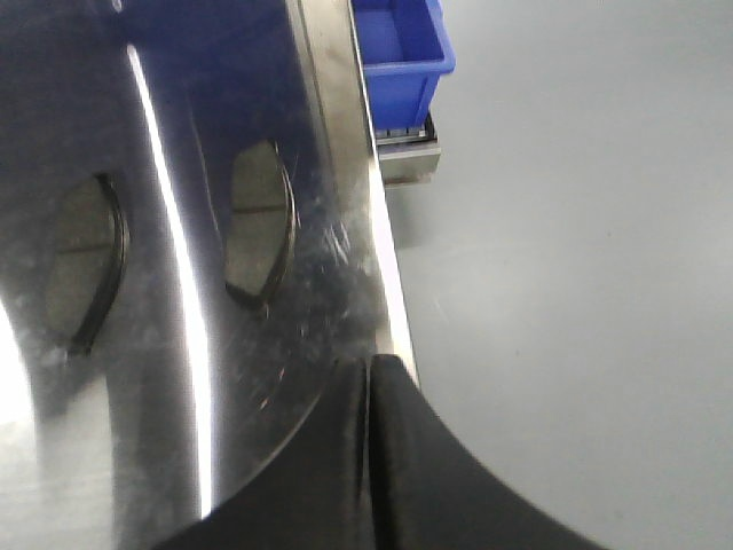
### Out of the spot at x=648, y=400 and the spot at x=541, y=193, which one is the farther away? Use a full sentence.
Comparing the spot at x=648, y=400 with the spot at x=541, y=193, the object at greater depth is the spot at x=541, y=193.

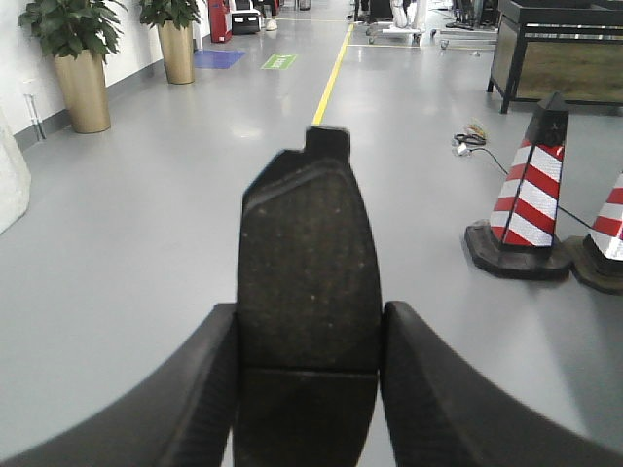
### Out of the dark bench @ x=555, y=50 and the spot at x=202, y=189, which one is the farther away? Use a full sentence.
Comparing the dark bench @ x=555, y=50 with the spot at x=202, y=189, the object at greater depth is the dark bench @ x=555, y=50.

